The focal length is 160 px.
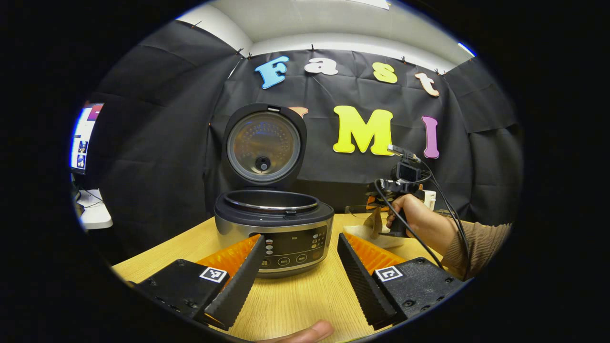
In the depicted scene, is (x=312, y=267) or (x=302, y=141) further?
(x=302, y=141)

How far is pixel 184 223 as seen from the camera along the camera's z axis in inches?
22.35

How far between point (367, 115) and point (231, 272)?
2.754 feet

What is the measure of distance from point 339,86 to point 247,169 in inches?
29.52

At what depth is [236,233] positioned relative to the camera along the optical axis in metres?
0.159

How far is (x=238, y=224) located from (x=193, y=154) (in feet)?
2.390

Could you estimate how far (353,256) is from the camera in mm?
92

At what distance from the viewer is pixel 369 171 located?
0.691m

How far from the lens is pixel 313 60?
0.761 meters

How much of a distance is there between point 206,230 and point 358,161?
69.3 centimetres

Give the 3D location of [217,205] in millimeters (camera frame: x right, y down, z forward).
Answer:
(-131, 54, 195)

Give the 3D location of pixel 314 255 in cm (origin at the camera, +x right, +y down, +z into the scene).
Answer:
(1.5, 14.4, 20.3)

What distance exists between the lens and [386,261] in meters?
0.077

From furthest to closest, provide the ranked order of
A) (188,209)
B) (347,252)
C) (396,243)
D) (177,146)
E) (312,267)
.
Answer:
1. (188,209)
2. (177,146)
3. (396,243)
4. (312,267)
5. (347,252)

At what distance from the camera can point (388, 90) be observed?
68.6 cm

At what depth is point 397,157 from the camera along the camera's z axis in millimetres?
673

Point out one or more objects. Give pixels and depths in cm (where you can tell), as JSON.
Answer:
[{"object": "monitor", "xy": [83, 138]}, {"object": "rice cooker", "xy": [274, 224], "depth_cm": 17.1}]

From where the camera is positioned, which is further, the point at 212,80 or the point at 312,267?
the point at 212,80
